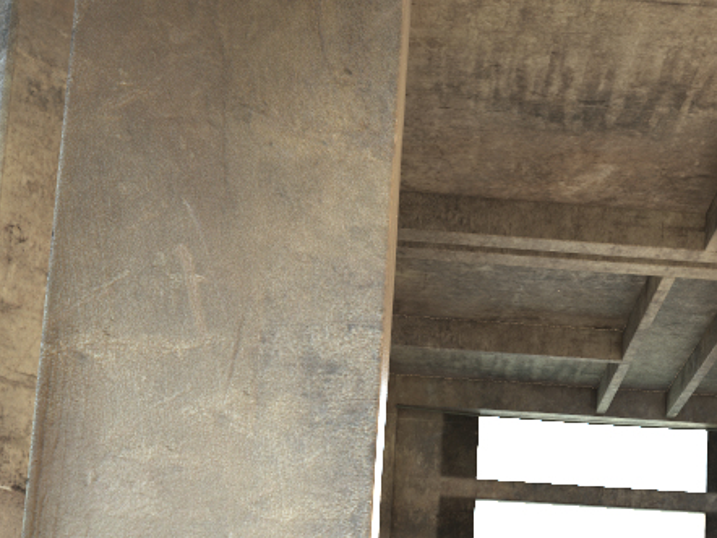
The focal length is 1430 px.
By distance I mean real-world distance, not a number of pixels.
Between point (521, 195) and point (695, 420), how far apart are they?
1026 cm

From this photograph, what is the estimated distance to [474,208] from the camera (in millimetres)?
20154

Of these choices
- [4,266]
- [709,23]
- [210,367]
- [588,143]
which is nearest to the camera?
[210,367]

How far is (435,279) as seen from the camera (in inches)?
925

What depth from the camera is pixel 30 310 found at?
6130 millimetres

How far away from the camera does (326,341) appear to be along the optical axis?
15.6ft

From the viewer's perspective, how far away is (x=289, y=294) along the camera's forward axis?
15.8ft

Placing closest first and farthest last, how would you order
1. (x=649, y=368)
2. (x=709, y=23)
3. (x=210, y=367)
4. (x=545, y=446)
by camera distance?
(x=210, y=367)
(x=709, y=23)
(x=649, y=368)
(x=545, y=446)

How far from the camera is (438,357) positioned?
27.5 meters

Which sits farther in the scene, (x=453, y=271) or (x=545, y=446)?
(x=545, y=446)

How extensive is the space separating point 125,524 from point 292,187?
125 centimetres

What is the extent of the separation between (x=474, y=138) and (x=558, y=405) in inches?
440

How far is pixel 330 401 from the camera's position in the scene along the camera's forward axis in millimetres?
4691

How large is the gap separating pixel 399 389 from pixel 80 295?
24.1 meters

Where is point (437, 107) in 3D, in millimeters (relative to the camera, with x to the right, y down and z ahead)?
(967, -1891, 17843)

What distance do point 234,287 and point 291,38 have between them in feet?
2.94

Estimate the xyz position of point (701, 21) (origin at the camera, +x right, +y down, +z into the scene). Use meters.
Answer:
(3.59, -2.56, 15.41)

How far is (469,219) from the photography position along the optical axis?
20.1 m

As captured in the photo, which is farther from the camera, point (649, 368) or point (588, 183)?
point (649, 368)

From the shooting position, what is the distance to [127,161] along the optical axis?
499 cm

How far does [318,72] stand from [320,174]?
1.19ft

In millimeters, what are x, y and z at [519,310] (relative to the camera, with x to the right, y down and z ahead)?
(2739, 678, 24557)

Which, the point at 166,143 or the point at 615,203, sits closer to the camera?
the point at 166,143
